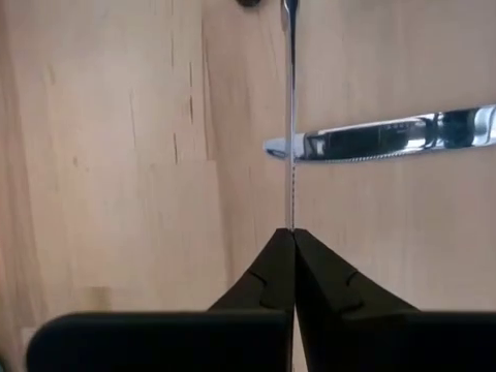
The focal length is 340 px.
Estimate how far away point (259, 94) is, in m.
0.154
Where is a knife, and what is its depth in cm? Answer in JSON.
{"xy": [485, 125], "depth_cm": 13.5}
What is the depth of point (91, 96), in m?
0.171
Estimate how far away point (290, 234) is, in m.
0.102
